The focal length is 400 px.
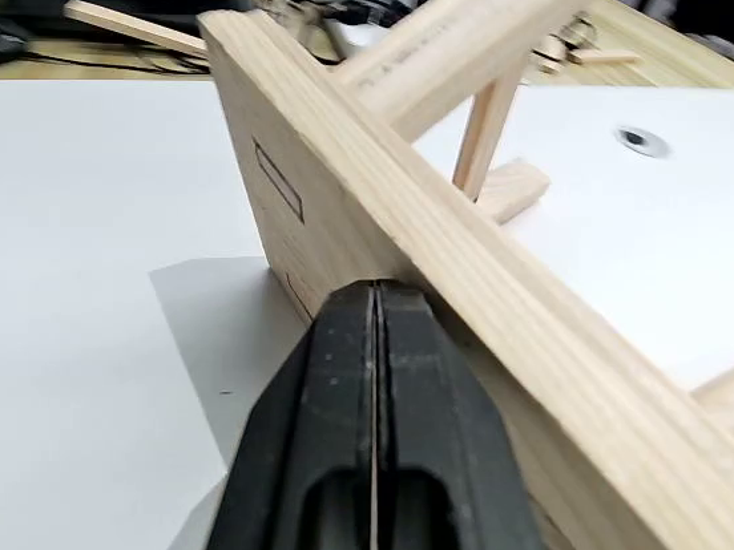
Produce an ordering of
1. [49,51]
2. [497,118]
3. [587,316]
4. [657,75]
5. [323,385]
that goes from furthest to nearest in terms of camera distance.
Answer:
1. [657,75]
2. [49,51]
3. [497,118]
4. [587,316]
5. [323,385]

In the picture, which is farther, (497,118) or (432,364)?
(497,118)

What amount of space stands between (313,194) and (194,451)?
0.127 meters

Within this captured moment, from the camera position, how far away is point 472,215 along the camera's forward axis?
9.6cm

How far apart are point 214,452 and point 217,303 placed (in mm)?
80

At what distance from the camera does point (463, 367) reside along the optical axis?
0.065 metres

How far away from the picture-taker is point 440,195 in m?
0.099

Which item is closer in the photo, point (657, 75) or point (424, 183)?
point (424, 183)

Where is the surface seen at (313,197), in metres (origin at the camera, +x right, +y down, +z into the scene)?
(-0.016, -0.023, 0.119)

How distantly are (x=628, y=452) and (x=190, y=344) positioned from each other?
192 mm

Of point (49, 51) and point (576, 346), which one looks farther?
point (49, 51)

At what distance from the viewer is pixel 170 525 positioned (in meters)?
0.155

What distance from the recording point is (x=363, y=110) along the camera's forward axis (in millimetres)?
115

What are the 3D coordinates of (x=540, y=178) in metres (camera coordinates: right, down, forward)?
(0.138, -0.076, 0.316)

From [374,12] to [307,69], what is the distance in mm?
425

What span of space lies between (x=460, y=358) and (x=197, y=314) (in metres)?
0.184

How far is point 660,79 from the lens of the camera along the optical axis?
57.4cm

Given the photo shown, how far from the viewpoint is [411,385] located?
0.061m

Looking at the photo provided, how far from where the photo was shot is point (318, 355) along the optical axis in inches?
2.61

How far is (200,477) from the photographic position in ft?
0.546

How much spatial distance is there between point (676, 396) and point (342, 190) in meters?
0.083

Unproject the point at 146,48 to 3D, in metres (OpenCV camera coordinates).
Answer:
(-0.220, -0.227, 0.413)

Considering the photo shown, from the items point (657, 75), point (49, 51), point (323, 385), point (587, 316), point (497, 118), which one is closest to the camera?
point (323, 385)
